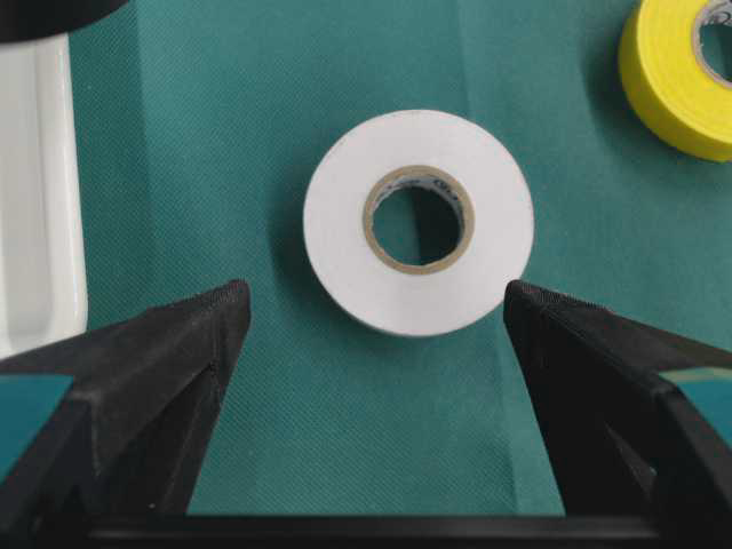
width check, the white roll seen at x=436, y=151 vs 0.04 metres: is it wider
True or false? True.
